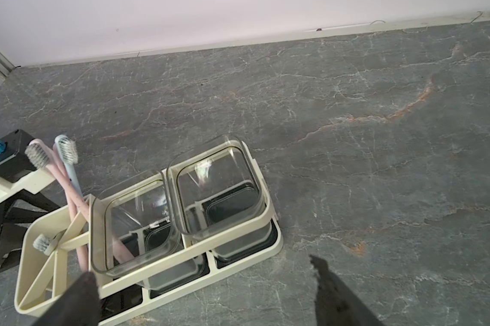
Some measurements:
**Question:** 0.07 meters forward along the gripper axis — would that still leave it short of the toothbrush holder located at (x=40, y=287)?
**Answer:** Yes

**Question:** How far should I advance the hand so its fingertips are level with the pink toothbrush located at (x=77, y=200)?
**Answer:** 0.146 meters

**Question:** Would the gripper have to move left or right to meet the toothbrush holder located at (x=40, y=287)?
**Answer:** Left

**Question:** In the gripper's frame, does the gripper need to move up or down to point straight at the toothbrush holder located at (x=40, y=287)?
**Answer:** Down

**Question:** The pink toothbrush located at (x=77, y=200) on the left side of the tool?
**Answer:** Yes

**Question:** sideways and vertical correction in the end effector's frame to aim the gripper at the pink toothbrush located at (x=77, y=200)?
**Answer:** 0.120 meters to the left, 0.088 meters down

